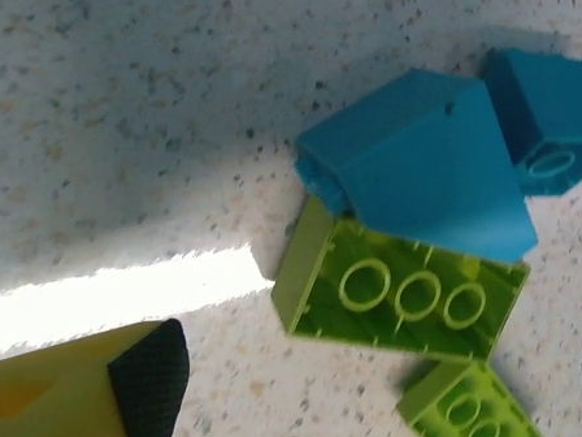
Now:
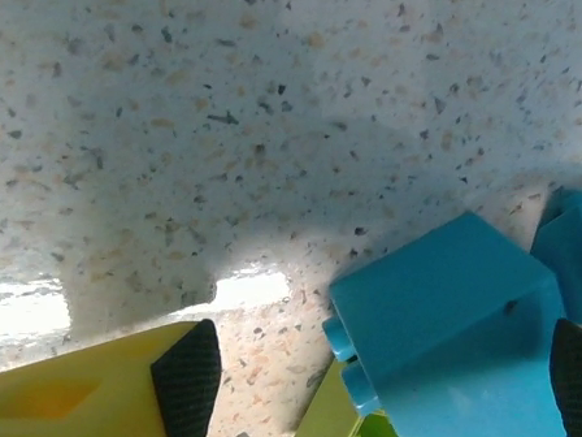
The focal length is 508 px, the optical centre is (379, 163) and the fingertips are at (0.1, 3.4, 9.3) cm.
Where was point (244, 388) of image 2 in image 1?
[229, 234]
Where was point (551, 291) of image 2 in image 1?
[484, 97]
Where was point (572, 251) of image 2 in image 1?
[504, 91]
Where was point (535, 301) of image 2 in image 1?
[471, 104]
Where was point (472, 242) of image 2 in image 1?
[416, 82]
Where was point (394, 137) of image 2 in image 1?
out of view
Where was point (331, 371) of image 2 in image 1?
[305, 209]
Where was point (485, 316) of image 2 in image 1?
[429, 115]
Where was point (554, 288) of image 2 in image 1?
[486, 95]
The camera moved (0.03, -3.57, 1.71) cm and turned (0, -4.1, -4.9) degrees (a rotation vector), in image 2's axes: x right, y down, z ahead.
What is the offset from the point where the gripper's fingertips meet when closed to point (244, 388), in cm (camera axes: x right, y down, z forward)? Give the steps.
Match in image 1: (229, 234)
Lens distortion: small
Corrected for the turn = (229, 234) rotated by (0, 4.1, 4.9) degrees = (262, 221)
Parallax in y = 221 - 388 = -167 px
Pixels from centre = 221 - 163 = 58 px
Depth = (focal length · move down - pixels from centre · move ahead) / parallax = (508 · (-3.57) - 58 · 1.71) / (-167) = (-1813.56 - 99.18) / (-167) = -1912.74 / (-167) = 11.5 cm
Right of the camera = (x - centre x) · depth / focal length = (244 - 379) · 11.5 / 508 = -3.1 cm
Down from the camera = (y - centre y) · depth / focal length = (388 - 163) · 11.5 / 508 = 5.1 cm
Offset = (right, down, depth) - fingertips = (-3.1, 5.1, 11.5) - (0.1, 3.4, 9.3) = (-3.2, 1.7, 2.2) cm
Between the fingers? no
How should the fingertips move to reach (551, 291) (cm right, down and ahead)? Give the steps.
Match in image 1: (484, 97)
Lens distortion: small
Corrected for the turn = (484, 97) rotated by (0, 4.1, 4.9) degrees = (528, 107)
Parallax in y = 107 - 291 = -184 px
Pixels from centre = 107 - 163 = -56 px
Depth = (focal length · move down - pixels from centre · move ahead) / parallax = (508 · (-3.57) - (-56) · 1.71) / (-184) = (-1813.56 - (-95.76)) / (-184) = -1717.8 / (-184) = 9.3 cm
Right of the camera = (x - centre x) · depth / focal length = (551 - 379) · 9.3 / 508 = 3.1 cm
Down from the camera = (y - centre y) · depth / focal length = (291 - 163) · 9.3 / 508 = 2.3 cm
Offset = (right, down, depth) - fingertips = (3.1, 2.3, 9.3) - (0.1, 3.4, 9.3) = (3.0, -1.1, 0.0) cm
Between the fingers? maybe
